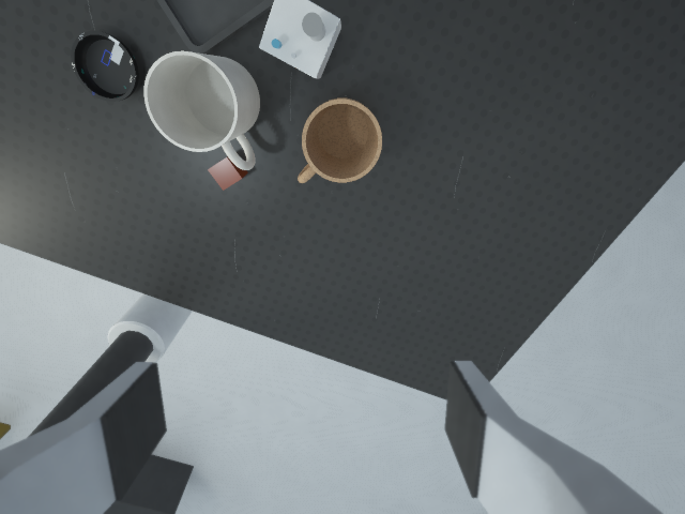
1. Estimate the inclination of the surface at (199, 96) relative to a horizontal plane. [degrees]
Roughly 0°.
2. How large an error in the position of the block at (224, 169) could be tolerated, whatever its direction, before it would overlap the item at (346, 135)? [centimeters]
Roughly 7 cm.
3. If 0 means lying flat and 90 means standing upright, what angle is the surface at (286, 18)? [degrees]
Roughly 0°.
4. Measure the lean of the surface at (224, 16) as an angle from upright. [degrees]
Roughly 90°.
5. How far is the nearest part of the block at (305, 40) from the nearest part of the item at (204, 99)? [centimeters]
Roughly 4 cm.
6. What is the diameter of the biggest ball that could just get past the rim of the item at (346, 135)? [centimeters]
Roughly 8 cm.
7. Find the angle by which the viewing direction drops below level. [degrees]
Roughly 63°.
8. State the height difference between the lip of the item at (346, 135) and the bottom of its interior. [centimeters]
Roughly 8 cm.
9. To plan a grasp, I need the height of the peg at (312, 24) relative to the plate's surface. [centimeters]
Roughly 4 cm.
